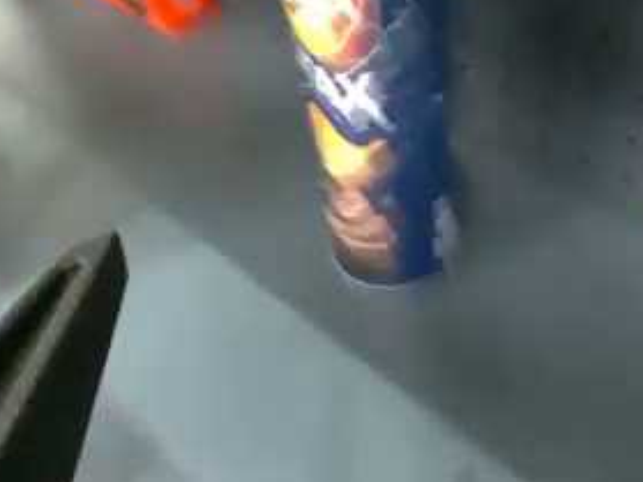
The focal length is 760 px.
Prompt: What's the distance to the point at (439, 273) from the camera position? (Unit: millimeters) Return JSON.
Response: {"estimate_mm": 376}

Prompt: Report the depth difference of the point at (185, 95) with respect to the point at (508, 123). (Unit: millimeters) Return JSON.
Response: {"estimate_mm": 92}

Prompt: What distance separates the point at (439, 273) from the point at (35, 370)? (Unit: millimeters) Return JSON.
Response: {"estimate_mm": 299}

Prompt: Which object, the point at (35, 370) or the point at (273, 123), has more distance to the camera? Return JSON.
Response: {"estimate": "point at (273, 123)"}

Prompt: How far is the point at (217, 254) from where the picture was taken? (Unit: millimeters) Return JSON.
Response: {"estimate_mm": 409}

Prompt: Camera distance of the point at (171, 314)? (Unit: millimeters) Return JSON.
Response: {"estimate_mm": 386}

Prompt: Determine the distance from the point at (508, 123) to the point at (171, 314). (Unit: millimeters) Return JSON.
Response: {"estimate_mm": 207}

